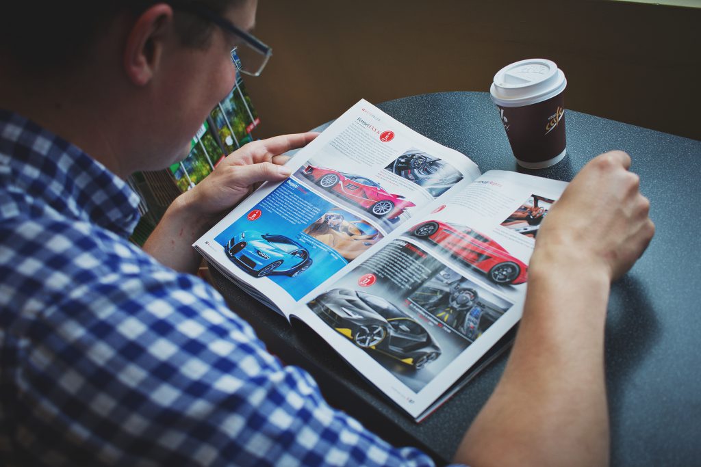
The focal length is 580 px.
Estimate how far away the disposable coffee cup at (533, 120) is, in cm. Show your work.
Endpoints: (528, 59), (528, 169)
Real span ≈ 15.4 cm
Span in the image = 169 − 59 = 110 px
Depth = focal length × real span / span in the image = 580 × 15.4 / 110 = 81.2 cm
